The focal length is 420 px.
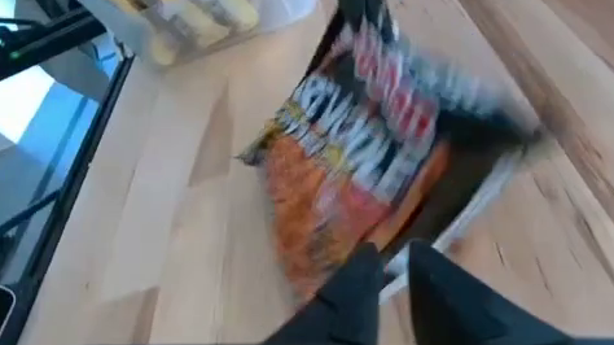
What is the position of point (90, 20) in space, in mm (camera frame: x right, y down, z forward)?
(-281, -198, 588)

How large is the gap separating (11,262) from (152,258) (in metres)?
0.099

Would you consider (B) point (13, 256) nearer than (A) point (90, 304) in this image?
No

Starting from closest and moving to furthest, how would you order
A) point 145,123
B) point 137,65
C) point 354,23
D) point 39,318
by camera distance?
point 354,23, point 39,318, point 145,123, point 137,65

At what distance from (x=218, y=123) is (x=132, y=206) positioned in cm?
8.3

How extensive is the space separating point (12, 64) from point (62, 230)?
427 millimetres

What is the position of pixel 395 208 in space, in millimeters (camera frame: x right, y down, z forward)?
(31, 12, 143)

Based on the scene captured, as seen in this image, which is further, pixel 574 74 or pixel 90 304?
pixel 90 304

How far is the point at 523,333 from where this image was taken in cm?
5.7

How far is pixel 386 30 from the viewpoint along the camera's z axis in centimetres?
17.1

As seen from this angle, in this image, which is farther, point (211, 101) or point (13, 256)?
point (211, 101)

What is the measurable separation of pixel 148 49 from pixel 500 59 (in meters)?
0.312

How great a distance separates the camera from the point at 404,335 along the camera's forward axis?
16.3 centimetres

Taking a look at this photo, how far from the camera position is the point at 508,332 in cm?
5.7

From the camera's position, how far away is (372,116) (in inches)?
6.40

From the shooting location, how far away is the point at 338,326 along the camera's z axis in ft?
0.204

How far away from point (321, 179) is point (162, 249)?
13.1 centimetres

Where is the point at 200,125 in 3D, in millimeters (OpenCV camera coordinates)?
(-80, -36, 333)

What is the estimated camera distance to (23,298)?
271mm

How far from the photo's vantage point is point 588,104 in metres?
0.194

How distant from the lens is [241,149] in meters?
0.290

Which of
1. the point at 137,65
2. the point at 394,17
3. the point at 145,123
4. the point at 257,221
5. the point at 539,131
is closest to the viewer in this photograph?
the point at 539,131

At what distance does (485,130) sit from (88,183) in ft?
1.022
